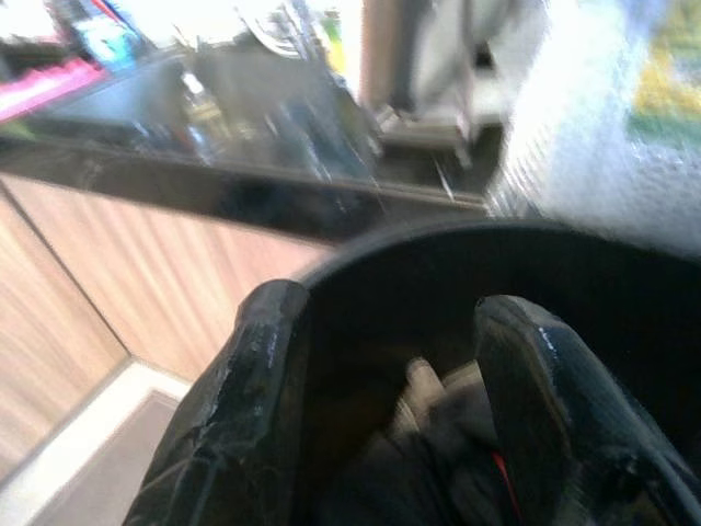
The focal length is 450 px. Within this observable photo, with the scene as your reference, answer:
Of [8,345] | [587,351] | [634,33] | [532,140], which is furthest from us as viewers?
[8,345]

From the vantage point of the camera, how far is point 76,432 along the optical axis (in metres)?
1.063

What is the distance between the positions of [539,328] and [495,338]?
14 millimetres

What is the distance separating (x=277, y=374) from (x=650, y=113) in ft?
0.718

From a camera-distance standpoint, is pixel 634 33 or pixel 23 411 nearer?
pixel 634 33

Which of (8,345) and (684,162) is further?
(8,345)

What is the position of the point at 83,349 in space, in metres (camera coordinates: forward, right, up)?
(1.024, -0.630, -0.196)

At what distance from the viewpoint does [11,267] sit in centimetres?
90.9

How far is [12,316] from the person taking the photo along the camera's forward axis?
0.920 meters

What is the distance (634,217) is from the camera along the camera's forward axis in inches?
9.44

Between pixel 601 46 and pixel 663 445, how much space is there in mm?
199

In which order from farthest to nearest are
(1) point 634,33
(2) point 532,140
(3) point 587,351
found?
(2) point 532,140 > (1) point 634,33 > (3) point 587,351

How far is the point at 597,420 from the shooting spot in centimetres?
6.2

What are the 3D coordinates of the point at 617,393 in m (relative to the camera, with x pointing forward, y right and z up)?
(0.066, 0.039, -0.019)

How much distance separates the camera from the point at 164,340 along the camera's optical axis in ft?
3.264

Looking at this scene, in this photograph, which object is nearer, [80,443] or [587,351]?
[587,351]

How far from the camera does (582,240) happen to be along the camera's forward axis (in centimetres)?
27.2

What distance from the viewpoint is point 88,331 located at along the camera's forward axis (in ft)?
3.359

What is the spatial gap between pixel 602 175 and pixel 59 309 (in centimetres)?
108.9

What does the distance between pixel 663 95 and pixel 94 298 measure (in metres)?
1.096

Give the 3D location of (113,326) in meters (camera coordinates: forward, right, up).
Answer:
(1.058, -0.579, -0.148)

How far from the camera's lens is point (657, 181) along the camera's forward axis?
221 millimetres

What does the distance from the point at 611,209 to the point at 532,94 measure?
0.079 m
